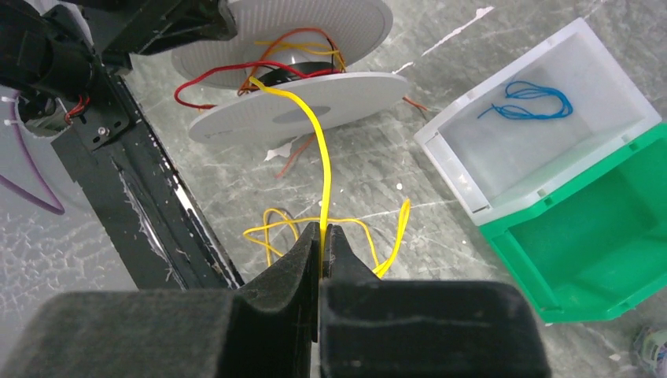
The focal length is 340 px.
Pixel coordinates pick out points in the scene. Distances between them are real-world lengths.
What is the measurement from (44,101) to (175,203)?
0.232 meters

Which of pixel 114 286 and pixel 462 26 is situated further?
pixel 114 286

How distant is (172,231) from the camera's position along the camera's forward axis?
17.09 inches

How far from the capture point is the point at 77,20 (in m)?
0.458

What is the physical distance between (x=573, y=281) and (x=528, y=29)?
292mm

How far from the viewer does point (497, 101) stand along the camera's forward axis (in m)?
0.390

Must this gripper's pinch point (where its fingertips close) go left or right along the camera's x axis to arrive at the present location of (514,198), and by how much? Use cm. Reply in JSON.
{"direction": "right", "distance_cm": 17.8}

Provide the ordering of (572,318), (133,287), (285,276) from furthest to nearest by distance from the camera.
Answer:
(133,287) → (572,318) → (285,276)

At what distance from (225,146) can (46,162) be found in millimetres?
253

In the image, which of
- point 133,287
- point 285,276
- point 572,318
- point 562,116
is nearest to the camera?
point 285,276

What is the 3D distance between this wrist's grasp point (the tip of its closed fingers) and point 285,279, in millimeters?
63

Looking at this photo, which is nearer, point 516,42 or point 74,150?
point 516,42

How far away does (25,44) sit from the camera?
0.343 m

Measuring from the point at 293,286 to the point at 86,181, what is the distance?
489 mm

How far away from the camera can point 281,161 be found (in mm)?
422

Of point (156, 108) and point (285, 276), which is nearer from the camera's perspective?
point (285, 276)

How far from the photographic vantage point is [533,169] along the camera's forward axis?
1.269 ft

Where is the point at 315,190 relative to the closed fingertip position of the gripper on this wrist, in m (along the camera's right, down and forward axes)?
(-0.023, -0.014, 0.267)

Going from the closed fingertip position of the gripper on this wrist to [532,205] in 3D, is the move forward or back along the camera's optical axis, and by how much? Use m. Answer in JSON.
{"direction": "forward", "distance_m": 0.164}

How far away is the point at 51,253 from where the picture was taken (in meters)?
0.450

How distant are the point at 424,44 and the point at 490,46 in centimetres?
7.7

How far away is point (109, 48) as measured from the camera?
17.2 centimetres

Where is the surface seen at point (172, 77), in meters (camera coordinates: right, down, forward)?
(-0.218, -0.143, 0.443)

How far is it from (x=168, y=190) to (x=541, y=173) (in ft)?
1.447

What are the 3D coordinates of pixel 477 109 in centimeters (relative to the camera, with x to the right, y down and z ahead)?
(15.9, -8.9, 39.2)

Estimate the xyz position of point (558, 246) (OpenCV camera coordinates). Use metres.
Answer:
(0.248, 0.066, 0.382)

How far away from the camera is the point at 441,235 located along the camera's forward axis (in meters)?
0.397
